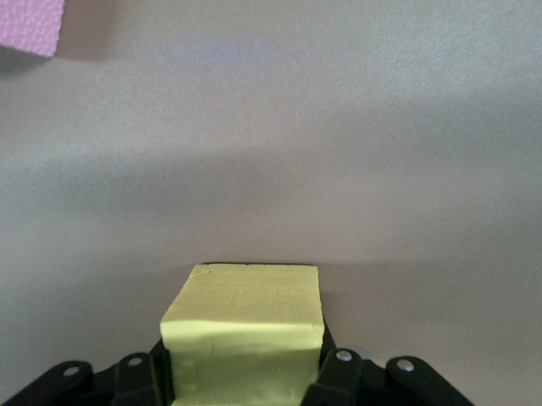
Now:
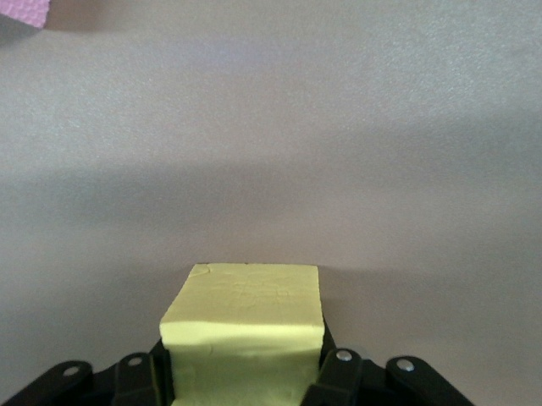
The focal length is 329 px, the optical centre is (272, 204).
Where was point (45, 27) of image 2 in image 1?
[55, 55]
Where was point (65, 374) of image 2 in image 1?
on the gripper
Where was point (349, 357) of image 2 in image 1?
on the gripper
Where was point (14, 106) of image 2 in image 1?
[27, 133]
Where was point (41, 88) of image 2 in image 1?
[52, 114]
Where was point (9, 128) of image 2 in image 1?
[23, 154]
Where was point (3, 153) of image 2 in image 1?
[18, 178]
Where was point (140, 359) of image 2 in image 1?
on the gripper
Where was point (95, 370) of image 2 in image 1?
on the gripper
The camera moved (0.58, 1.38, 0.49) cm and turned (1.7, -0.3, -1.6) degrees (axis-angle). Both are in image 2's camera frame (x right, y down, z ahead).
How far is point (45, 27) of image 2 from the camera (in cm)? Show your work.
Match in image 1: (55, 55)
Lens distortion: small
With the camera's turn undone = (55, 55) rotated by (-1.7, 0.3, 1.6) degrees = (64, 61)
Parallax in y = 61 - 27 = 34 px
Pixels from centre = 61 - 204 = -143 px
Depth = (focal length · move down - pixels from centre · move ahead) / parallax = (329 · 1.38 - (-143) · 0.49) / 34 = (454.02 - (-70.07)) / 34 = 524.09 / 34 = 15.4 cm
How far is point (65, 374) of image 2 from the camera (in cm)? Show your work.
Match in image 1: it moves with the camera, so can't triangulate
Depth by eye ≈ 10.2 cm
